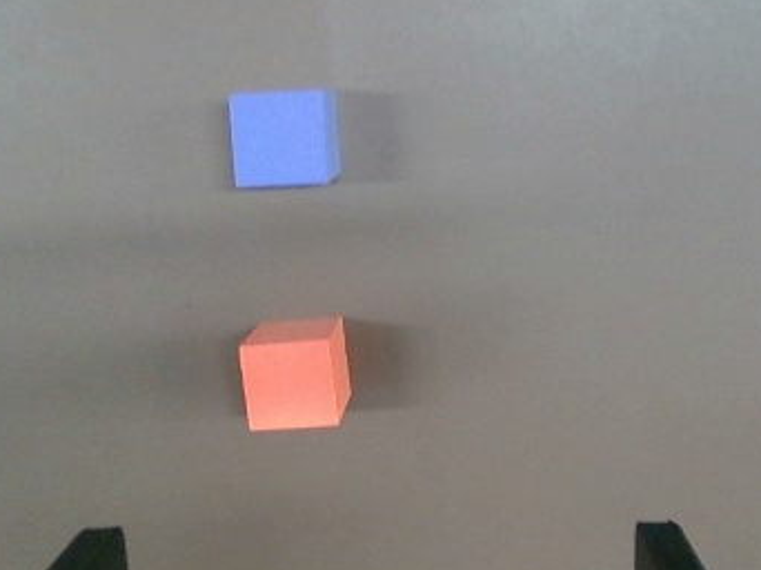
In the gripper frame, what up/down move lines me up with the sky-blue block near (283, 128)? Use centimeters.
Up 7.7 centimeters.

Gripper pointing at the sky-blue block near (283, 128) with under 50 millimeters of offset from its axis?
No.

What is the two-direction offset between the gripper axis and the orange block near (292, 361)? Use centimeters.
Left 8.3 centimeters, down 7.8 centimeters.

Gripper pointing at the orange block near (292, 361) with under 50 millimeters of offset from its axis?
No.

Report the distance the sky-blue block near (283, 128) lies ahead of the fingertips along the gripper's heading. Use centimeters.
Around 39.4 centimeters.

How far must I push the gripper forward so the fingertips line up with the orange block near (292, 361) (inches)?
Around 16.0 inches.

